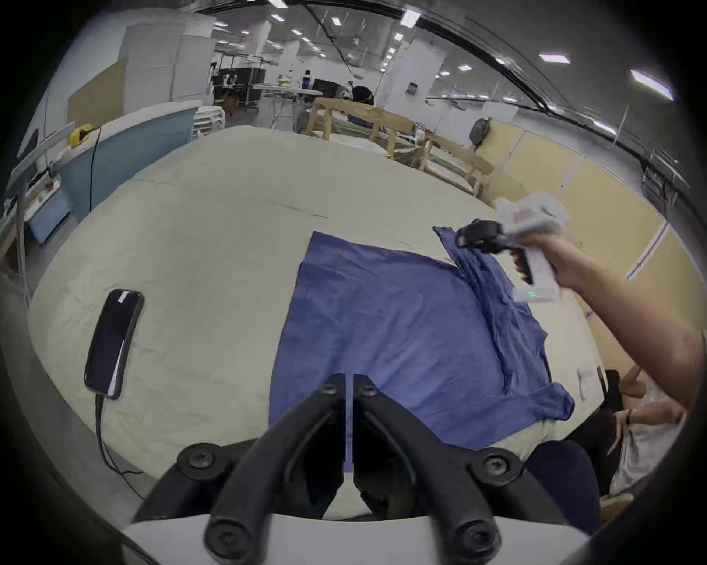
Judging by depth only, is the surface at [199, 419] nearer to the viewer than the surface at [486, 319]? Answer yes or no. yes
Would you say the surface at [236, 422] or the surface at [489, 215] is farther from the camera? the surface at [489, 215]
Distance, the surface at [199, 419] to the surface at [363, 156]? 0.968 m
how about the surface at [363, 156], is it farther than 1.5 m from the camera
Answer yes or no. no
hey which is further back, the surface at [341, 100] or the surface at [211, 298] the surface at [341, 100]
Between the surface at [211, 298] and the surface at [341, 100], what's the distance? 1.087 m
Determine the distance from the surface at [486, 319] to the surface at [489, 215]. 0.817 m
